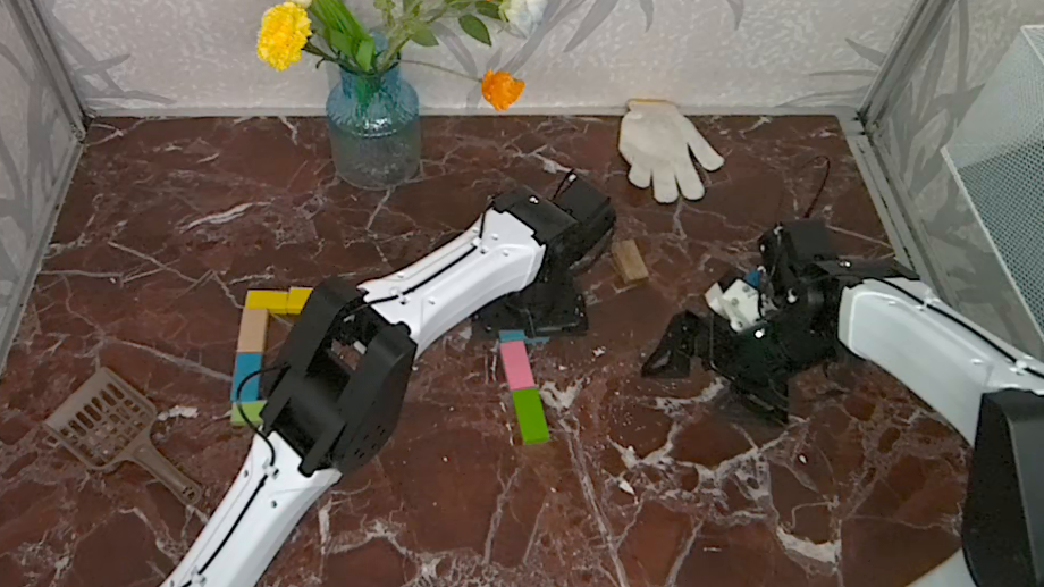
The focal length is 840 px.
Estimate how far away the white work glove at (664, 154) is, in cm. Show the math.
Real span ≈ 16.9 cm
Edge pixels: (626, 111), (701, 196)
Span in pixels = sqrt((701 - 626)^2 + (196 - 111)^2) = 113 px
Depth = focal length * real span / span in pixels = 840 * 16.9 / 113 = 125.6 cm
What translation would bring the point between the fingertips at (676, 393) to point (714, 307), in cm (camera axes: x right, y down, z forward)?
4.0, -9.2, -0.1
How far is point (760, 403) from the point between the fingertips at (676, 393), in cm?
10.1
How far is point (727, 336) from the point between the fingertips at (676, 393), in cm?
10.4
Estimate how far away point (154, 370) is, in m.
0.981
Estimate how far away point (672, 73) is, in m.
1.233
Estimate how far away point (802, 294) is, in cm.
69.3
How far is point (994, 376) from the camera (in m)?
0.511
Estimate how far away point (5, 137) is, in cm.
109.7
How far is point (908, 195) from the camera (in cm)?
119.2
